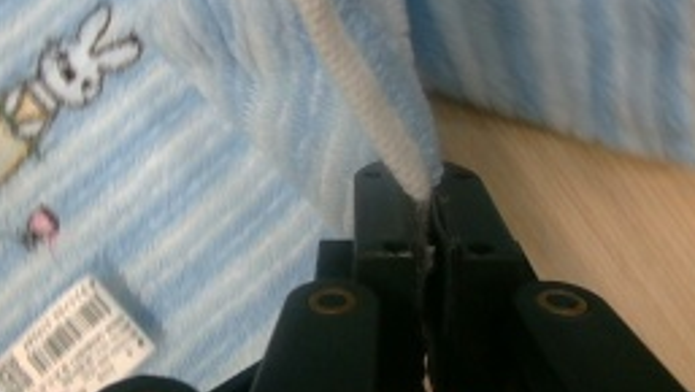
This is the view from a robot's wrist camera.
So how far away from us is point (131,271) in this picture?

162 mm from the camera.

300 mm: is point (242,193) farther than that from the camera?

No

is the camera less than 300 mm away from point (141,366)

Yes

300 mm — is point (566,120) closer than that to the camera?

Yes

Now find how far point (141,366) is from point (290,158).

approx 70 mm

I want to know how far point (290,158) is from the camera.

Its depth is about 156 mm.

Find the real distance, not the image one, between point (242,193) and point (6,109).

I get 70 mm.

